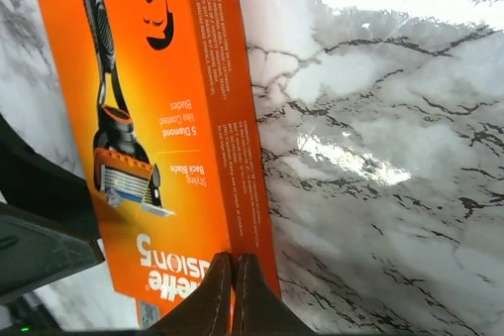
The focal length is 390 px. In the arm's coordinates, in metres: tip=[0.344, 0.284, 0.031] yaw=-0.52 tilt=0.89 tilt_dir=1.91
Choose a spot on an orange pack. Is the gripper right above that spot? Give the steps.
Orange pack: pixel (148, 45)
Spot straight below the gripper: (268, 248)
Offset right in the picture ~ -0.036 m
Offset up in the picture ~ 0.079 m
Picture right, in the arm's axes = (cos(yaw), sin(yaw)) = (cos(-0.52), sin(-0.52)) = (0.868, -0.497)
Picture up, in the arm's axes = (-sin(yaw), cos(yaw)) = (0.497, 0.868)
Move = offset right * picture right + offset up * picture up = -0.036 * (0.868, -0.497) + 0.079 * (0.497, 0.868) = (0.008, 0.086) m
Target = tip + move = (0.344, 0.284) + (0.008, 0.086) = (0.352, 0.370) m
Distance to move = sqrt(0.008**2 + 0.086**2) = 0.086 m
Lined up (within 0.02 m)? 0.086 >= 0.02, so no
